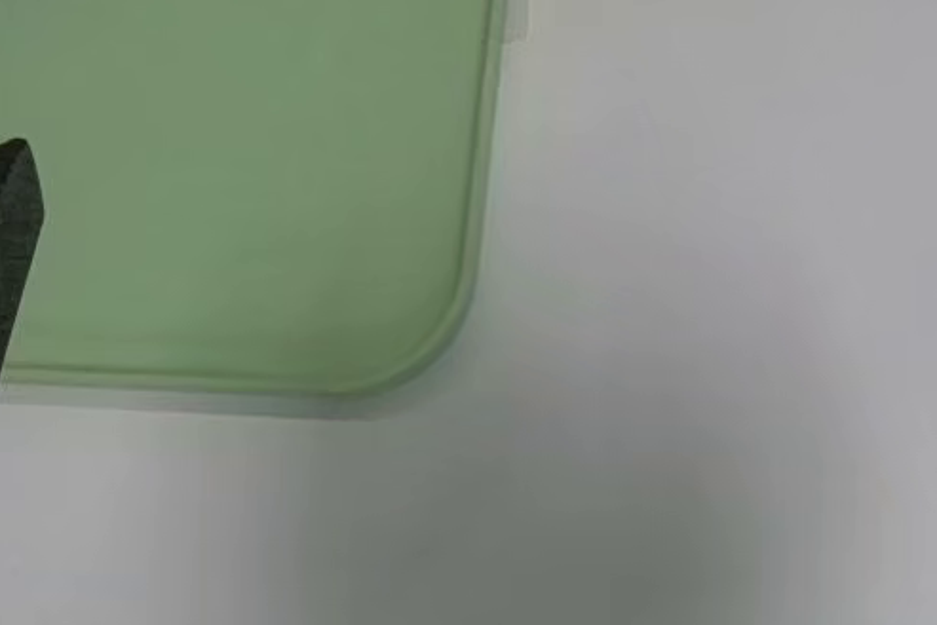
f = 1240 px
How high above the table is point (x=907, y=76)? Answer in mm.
Its height is 0mm.

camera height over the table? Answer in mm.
The camera is at 292mm.

